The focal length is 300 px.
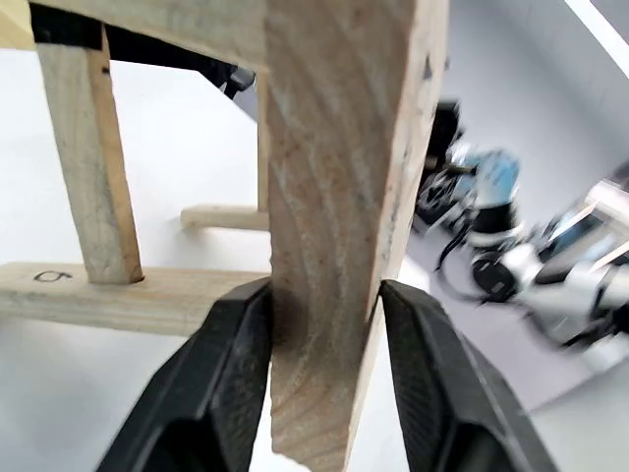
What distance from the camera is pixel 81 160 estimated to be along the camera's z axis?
0.114 meters

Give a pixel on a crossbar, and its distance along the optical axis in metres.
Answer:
(117, 295), 0.132 metres

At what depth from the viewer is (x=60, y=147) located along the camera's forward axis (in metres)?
0.112

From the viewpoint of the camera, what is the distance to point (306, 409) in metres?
0.104

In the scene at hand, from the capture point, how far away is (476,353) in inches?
2.41

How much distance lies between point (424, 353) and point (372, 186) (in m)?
0.039

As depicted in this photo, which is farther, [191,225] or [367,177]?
[191,225]

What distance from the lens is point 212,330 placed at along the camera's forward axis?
6.6 centimetres

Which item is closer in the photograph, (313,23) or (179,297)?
(313,23)

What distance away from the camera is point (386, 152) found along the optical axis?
6.7 cm

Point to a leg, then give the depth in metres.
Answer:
(92, 168), 0.115 metres

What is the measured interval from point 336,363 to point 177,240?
29.3 cm

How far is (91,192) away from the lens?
118mm

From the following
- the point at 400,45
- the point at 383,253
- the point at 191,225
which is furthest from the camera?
the point at 191,225

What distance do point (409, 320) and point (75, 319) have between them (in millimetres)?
149

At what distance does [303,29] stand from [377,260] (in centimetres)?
5.4

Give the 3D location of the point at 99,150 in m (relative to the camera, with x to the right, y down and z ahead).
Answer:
(-0.084, -0.040, 0.112)

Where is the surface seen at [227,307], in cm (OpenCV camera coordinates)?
(-2.4, 1.2, 7.4)

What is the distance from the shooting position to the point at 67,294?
0.443 feet
